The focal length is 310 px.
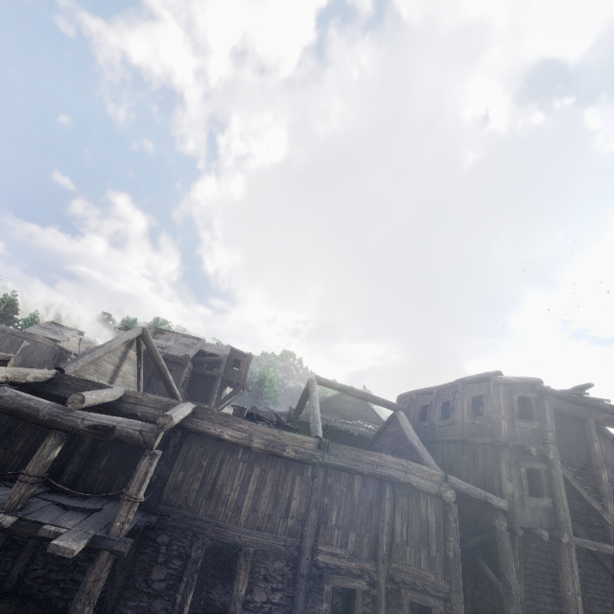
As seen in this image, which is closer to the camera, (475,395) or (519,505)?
(519,505)

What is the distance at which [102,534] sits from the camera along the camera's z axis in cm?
676

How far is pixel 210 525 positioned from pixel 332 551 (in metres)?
3.75

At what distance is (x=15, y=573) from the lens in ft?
25.4

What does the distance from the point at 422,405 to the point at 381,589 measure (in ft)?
35.2

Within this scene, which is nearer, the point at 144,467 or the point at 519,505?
the point at 144,467

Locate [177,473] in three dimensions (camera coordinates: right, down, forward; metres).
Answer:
(-3.94, 5.09, 9.38)

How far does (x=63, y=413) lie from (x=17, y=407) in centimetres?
102

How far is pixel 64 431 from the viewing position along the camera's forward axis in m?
7.48

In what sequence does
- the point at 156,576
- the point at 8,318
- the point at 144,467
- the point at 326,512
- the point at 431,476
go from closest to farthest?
1. the point at 144,467
2. the point at 156,576
3. the point at 326,512
4. the point at 431,476
5. the point at 8,318

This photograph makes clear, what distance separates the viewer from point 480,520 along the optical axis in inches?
451

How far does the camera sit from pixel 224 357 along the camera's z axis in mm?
26969

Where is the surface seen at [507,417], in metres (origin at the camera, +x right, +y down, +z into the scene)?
(8.46, 4.67, 12.93)

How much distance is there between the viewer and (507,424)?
1271 cm

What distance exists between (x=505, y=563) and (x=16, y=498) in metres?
14.0

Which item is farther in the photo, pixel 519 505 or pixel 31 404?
pixel 519 505

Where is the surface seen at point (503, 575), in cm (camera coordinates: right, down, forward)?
(644, 880, 1008)

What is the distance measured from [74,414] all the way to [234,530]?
18.1 ft

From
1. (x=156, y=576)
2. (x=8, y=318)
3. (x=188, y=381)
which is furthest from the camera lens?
(x=8, y=318)

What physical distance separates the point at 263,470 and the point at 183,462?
249 centimetres

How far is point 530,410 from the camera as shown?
1338cm

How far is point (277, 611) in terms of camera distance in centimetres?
849

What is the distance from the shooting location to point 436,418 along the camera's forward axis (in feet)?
55.2
